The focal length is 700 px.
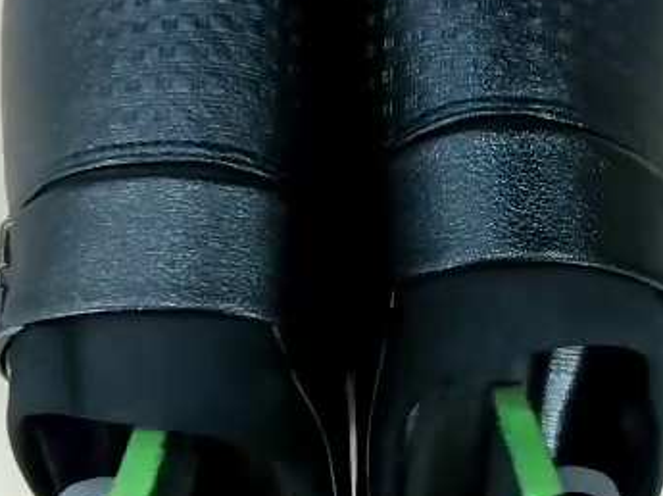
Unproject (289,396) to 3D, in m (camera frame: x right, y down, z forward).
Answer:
(-0.007, 0.024, 0.110)

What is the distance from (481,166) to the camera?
11.0 cm

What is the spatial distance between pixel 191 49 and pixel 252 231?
34mm

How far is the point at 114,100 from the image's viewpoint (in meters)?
0.116

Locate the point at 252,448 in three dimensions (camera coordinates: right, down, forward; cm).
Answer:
(-1.2, 3.1, 10.5)

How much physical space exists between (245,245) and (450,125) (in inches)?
1.55

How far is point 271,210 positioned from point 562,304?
4.9cm

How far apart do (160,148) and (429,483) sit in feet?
0.238

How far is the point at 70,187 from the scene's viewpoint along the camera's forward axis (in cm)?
11.4

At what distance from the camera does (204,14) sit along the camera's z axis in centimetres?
11.7

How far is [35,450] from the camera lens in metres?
0.113

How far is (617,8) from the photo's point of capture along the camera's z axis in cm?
11.6

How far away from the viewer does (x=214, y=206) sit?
11.3 cm

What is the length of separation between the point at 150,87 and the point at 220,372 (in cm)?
5.0

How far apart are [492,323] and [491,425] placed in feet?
0.056

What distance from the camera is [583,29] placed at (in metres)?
0.114

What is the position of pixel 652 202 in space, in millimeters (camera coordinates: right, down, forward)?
(55, -8, 111)

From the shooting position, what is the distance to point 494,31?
114 millimetres
